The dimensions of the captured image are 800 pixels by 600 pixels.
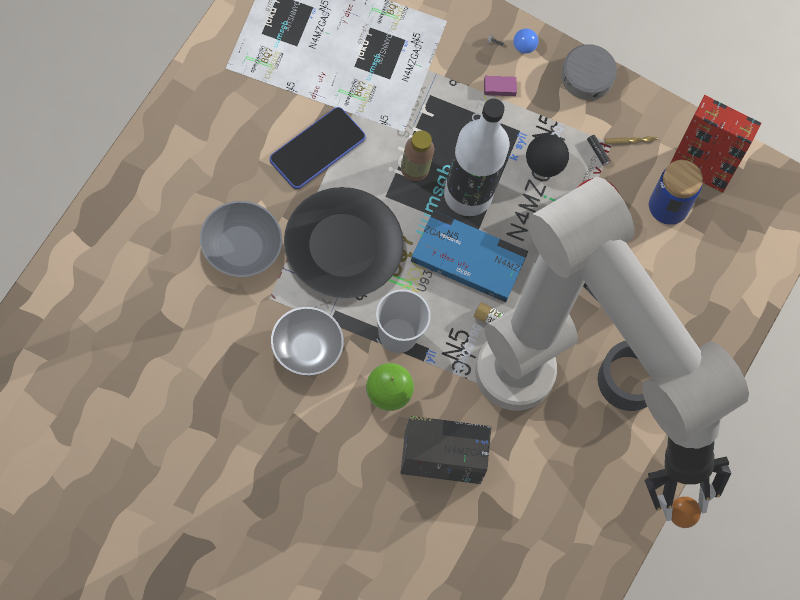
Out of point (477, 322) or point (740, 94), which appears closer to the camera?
point (477, 322)

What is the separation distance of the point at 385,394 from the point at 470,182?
0.343 m

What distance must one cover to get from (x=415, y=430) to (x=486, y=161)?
1.328 feet

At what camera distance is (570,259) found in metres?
2.682

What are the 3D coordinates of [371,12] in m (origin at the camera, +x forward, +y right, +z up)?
(3.460, -0.045, 0.457)

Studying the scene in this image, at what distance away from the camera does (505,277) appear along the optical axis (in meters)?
3.295

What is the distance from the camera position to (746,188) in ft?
11.187

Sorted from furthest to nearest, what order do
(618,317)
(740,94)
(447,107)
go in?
1. (740,94)
2. (447,107)
3. (618,317)

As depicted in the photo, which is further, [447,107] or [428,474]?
[447,107]

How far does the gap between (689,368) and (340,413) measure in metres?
0.679

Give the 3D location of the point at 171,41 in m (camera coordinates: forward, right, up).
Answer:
(4.208, -0.442, 0.500)

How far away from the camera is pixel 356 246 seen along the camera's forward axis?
3.309m

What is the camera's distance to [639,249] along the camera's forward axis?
3355 mm

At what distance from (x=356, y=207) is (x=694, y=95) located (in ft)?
3.850

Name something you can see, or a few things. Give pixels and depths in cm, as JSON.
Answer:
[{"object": "ball", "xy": [685, 512], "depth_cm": 290.8}, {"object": "can", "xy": [588, 72], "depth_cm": 341.8}]

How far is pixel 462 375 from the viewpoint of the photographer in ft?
10.676

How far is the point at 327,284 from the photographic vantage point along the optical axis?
3.273 metres

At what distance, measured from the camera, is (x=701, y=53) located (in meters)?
4.306
